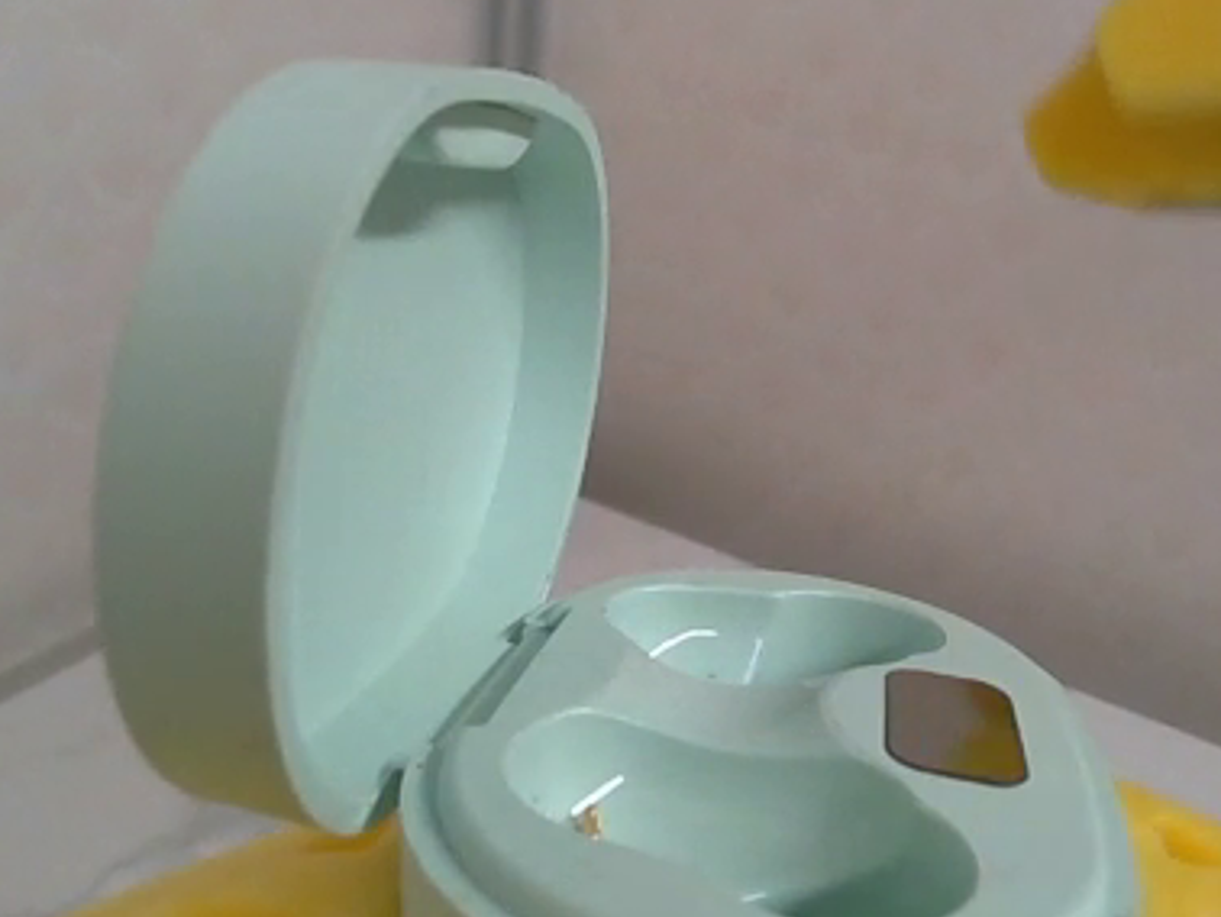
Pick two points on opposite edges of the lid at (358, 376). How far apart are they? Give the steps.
True size ≈ 3.8 cm
Edge pixels: (251, 805), (435, 69)
Size in pixels = √((435 − 251)² + (805 − 69)²) = 759 px
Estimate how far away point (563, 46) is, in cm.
80.9
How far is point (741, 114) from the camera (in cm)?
77.0
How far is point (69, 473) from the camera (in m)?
0.630
